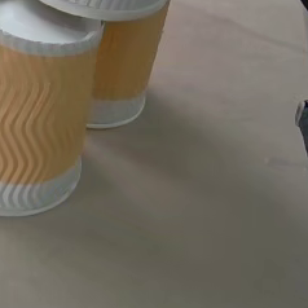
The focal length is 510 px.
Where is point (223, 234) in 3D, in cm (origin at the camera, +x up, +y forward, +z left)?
(-3.8, 25.6, -3.2)

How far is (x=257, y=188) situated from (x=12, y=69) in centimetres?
15.8

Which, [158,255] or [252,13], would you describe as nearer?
[158,255]

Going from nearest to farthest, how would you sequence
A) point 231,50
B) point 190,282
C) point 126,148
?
point 190,282 < point 126,148 < point 231,50

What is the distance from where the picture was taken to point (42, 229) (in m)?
0.223

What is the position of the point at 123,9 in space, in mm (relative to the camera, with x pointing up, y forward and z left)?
(58, 201, 12)

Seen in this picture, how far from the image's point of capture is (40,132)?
7.84 inches

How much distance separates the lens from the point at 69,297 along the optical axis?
205 mm

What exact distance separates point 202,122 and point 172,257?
10.5 centimetres

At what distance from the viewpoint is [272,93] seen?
363 mm

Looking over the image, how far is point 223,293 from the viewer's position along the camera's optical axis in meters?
0.232

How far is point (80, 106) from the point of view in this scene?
0.681 feet

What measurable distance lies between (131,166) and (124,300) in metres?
0.077

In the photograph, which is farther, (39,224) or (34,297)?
(39,224)

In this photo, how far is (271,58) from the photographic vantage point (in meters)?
0.397

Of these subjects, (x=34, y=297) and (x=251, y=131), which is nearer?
(x=34, y=297)

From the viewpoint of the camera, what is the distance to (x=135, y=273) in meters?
0.224

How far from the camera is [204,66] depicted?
36.2 cm

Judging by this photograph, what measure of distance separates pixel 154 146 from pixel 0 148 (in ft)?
0.346

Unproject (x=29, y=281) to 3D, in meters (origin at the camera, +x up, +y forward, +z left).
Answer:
(-0.051, 0.203, 0.050)

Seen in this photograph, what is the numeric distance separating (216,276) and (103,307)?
0.056m

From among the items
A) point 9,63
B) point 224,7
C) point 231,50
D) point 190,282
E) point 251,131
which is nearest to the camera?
point 9,63

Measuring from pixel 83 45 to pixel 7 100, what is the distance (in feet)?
0.117
